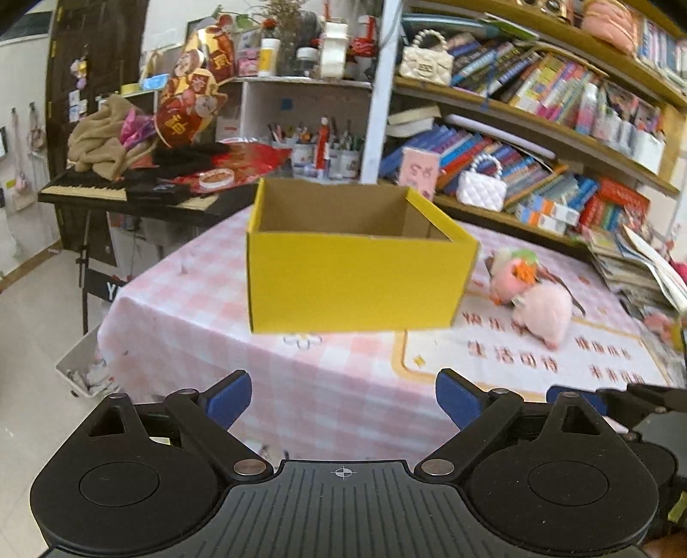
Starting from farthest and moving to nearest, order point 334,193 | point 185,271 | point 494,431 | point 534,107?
point 534,107 → point 334,193 → point 185,271 → point 494,431

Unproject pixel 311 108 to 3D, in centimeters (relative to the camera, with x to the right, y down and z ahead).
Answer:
(-11.7, -64.4, 97.0)

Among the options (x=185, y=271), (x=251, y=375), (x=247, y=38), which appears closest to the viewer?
(x=251, y=375)

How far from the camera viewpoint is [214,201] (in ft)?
2.046

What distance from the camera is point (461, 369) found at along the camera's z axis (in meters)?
0.324

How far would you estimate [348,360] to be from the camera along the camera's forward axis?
12.55 inches

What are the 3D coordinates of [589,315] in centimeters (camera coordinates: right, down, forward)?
(44.9, 3.6, 46.5)

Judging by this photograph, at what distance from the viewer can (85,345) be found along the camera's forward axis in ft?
3.138

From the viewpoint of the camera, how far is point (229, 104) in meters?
0.833

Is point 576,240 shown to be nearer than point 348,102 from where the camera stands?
Yes

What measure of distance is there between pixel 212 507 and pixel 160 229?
1.271m

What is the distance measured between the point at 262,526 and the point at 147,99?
133.1cm

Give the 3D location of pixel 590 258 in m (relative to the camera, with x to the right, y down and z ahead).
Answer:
(0.674, -0.103, 0.690)

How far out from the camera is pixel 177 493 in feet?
0.155

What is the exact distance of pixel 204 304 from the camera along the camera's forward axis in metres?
0.362

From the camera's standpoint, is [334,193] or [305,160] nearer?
[334,193]

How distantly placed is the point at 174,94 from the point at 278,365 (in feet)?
2.830

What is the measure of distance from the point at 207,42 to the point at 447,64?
2.203ft

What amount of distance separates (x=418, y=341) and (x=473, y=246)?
0.123 m

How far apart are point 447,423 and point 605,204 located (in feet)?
3.007

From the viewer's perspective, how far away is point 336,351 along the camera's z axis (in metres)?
0.328

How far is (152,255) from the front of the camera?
1.145 m

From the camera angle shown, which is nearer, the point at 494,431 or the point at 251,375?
the point at 494,431
